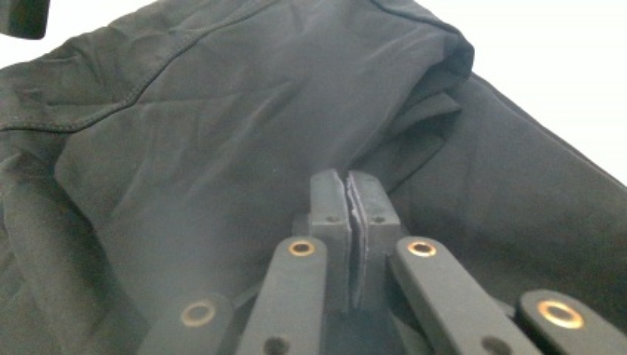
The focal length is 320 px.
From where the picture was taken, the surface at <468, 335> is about 4.8 cm away.
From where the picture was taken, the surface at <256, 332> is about 5.0 cm away.
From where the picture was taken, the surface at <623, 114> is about 13.6 cm away.
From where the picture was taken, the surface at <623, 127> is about 13.4 cm away.
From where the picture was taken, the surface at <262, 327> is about 5.1 cm away.
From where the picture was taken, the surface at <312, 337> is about 4.8 cm away.
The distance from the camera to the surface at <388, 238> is 7.5 cm.
